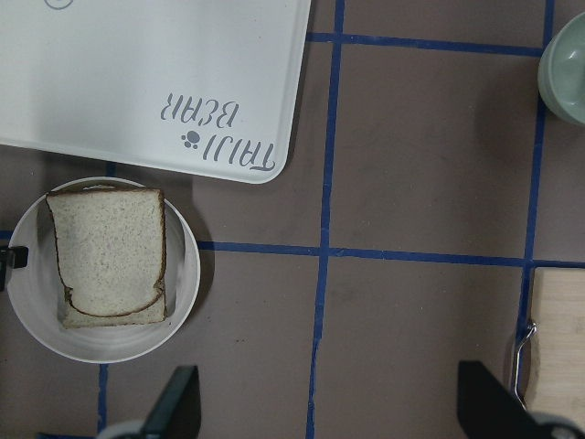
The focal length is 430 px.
1. In the real world, how wide is the bread at <108, 229> in inches?
Around 4 in, I'd say.
2. How far does the camera sit from the bread at <108, 229> in inches?
I'd say 17 in.
